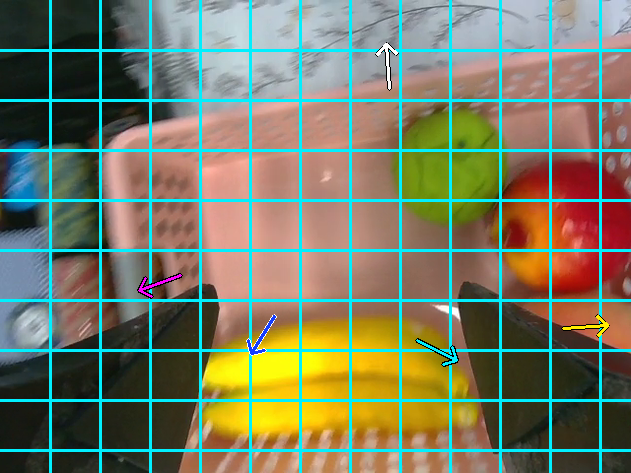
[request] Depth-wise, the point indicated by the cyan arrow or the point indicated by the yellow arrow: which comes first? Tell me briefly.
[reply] The point indicated by the yellow arrow, I think.
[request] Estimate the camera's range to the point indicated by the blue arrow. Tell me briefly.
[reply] The camera is 0.263 m from the point indicated by the blue arrow.
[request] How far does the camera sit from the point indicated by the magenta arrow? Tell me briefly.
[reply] Around 0.237 m.
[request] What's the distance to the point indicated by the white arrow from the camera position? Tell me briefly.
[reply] It's roughly 0.291 m from the lens.
